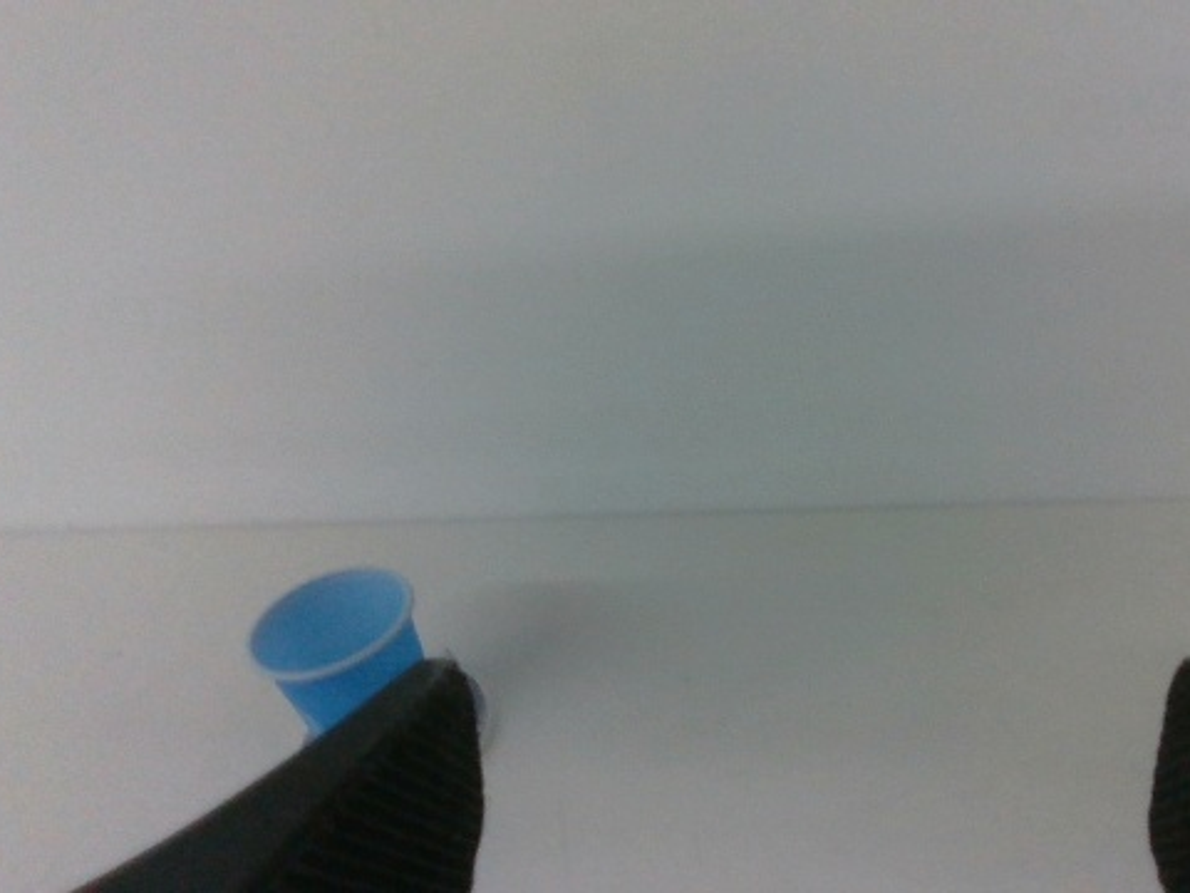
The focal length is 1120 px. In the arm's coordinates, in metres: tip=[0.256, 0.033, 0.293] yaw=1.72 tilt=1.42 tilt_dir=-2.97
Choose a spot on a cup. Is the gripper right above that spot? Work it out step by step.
Cup: at (340, 651)
Spot straight below the gripper: below the picture
Error right in the picture ~ -0.230 m
Error up in the picture ~ 0.314 m
Picture right, in the arm's axes = (cos(yaw), sin(yaw)) = (cos(1.72), sin(1.72)) = (-0.149, 0.989)
Picture up, in the arm's axes = (-sin(yaw), cos(yaw)) = (-0.989, -0.149)
Move = error right * picture right + error up * picture up = -0.230 * (-0.149, 0.989) + 0.314 * (-0.989, -0.149) = (-0.276, -0.274) m
Goal = tip + move = (0.256, 0.033) + (-0.276, -0.274) = (-0.020, -0.241) m
Length of the move = sqrt((-0.276)**2 + (-0.274)**2) = 0.389 m
Lined up (within 0.02 m)? 0.389 >= 0.02, so no
